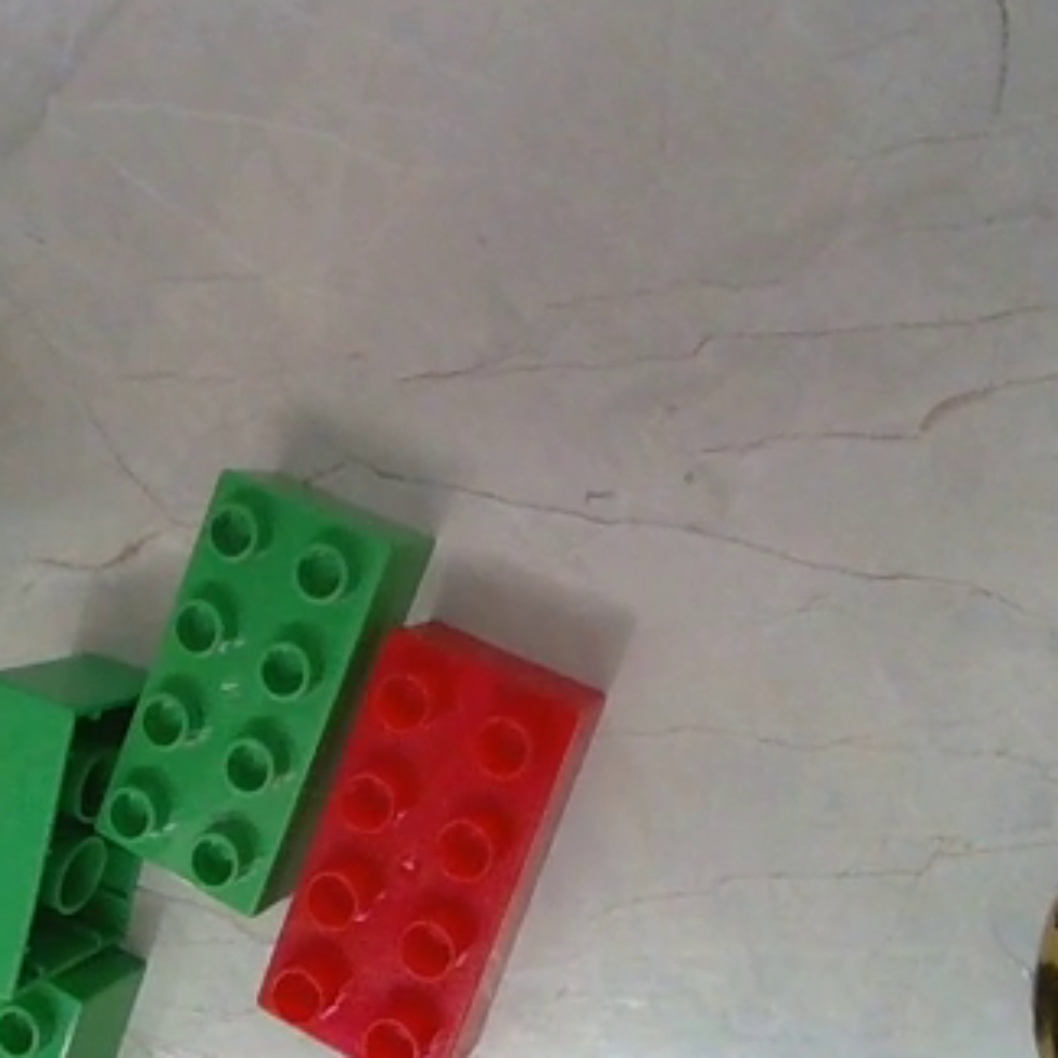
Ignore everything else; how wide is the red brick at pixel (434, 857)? 0.033 m
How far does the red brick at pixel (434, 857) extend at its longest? 0.065 m
